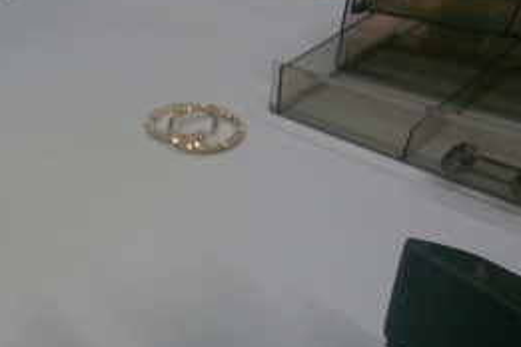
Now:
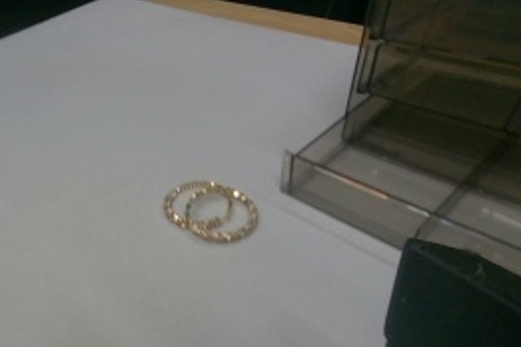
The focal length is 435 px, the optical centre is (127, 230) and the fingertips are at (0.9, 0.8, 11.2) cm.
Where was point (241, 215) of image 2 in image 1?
[226, 130]
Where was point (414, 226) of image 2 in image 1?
[410, 125]
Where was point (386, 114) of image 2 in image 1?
[381, 43]
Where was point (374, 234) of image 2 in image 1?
[366, 145]
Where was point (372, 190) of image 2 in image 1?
[364, 89]
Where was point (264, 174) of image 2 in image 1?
[251, 97]
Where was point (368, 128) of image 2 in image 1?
[362, 57]
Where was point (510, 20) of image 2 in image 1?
out of view
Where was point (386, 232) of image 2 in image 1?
[379, 143]
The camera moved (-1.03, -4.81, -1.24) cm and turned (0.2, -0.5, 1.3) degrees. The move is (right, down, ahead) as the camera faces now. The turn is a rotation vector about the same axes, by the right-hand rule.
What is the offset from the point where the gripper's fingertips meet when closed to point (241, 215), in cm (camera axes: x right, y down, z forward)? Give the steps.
In image 1: (226, 130)
Lens distortion: small
Without the rotation = (226, 130) rotated by (-0.2, 0.5, -1.3) degrees = (228, 129)
Disparity in y = 129 − 215 = -86 px
Pixels from centre = 129 − 230 = -101 px
Depth = (focal length × move down − pixels from centre × move ahead) ÷ disparity = (435 × (-4.81) − (-101) × (-1.24)) ÷ (-86) = (-2092.35 − 125.24) ÷ (-86) = -2217.59 ÷ (-86) = 25.8 cm
Right of the camera = (x − centre x) × depth ÷ focal length = (241 − 127) × 25.8 ÷ 435 = 6.8 cm
Down from the camera = (y − centre y) × depth ÷ focal length = (215 − 230) × 25.8 ÷ 435 = -0.9 cm
From the fingertips = (right, down, depth) − fingertips = (6.8, -0.9, 25.8) − (0.9, 0.8, 11.2) = (5.9, -1.7, 14.6) cm
Between the fingers? no
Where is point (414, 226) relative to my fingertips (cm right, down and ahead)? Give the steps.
In image 1: (410, 125)
Lens distortion: small
Without the rotation = (410, 125) rotated by (-0.2, 0.5, -1.3) degrees = (413, 120)
Disparity in y = 120 − 226 = -106 px
Pixels from centre = 120 − 230 = -110 px
Depth = (focal length × move down − pixels from centre × move ahead) ÷ disparity = (435 × (-4.81) − (-110) × (-1.24)) ÷ (-106) = (-2092.35 − 136.4) ÷ (-106) = -2228.75 ÷ (-106) = 21.0 cm
Right of the camera = (x − centre x) × depth ÷ focal length = (414 − 127) × 21.0 ÷ 435 = 13.9 cm
Down from the camera = (y − centre y) × depth ÷ focal length = (226 − 230) × 21.0 ÷ 435 = -0.2 cm
From the fingertips = (right, down, depth) − fingertips = (13.9, -0.2, 21.0) − (0.9, 0.8, 11.2) = (13.0, -1.0, 9.8) cm
Between the fingers? no
